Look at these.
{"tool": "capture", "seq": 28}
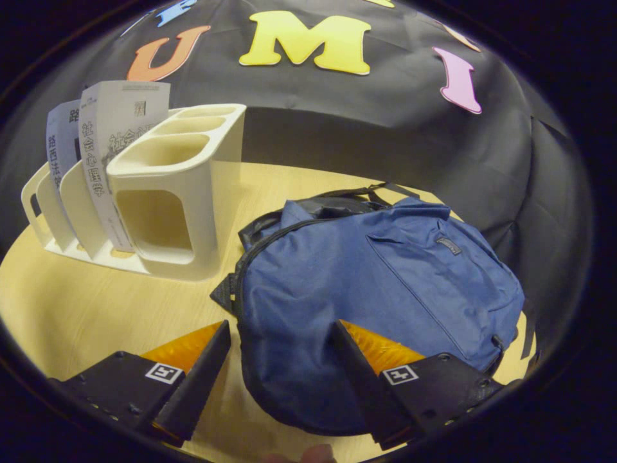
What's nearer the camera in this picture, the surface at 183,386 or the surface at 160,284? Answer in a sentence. I'd say the surface at 183,386.
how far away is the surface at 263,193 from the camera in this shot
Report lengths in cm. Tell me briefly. Depth: 46.1 cm.
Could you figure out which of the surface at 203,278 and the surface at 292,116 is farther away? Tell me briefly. Looks like the surface at 292,116.
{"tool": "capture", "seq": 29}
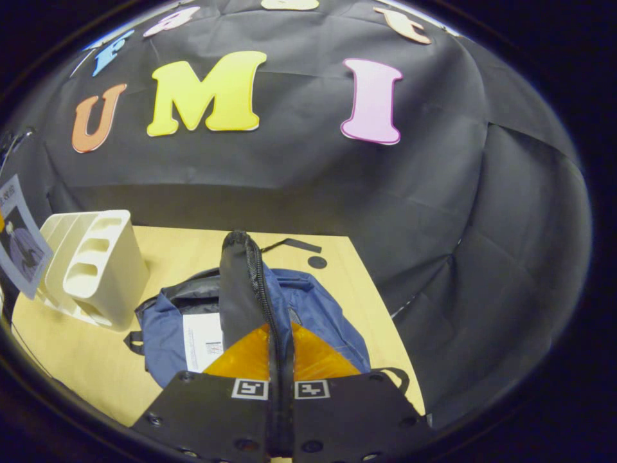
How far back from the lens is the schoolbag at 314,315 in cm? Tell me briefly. Around 37.2 cm.
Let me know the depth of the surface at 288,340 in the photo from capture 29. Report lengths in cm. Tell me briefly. 11.1 cm.
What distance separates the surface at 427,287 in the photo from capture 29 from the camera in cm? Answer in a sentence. I'd say 75.0 cm.
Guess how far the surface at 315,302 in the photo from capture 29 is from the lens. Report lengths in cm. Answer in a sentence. I'd say 40.5 cm.
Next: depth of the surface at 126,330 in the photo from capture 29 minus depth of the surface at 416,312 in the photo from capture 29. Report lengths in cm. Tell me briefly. Close to -49.4 cm.
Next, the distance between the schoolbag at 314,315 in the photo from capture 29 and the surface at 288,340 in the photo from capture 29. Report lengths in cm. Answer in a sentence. My estimate is 28.2 cm.
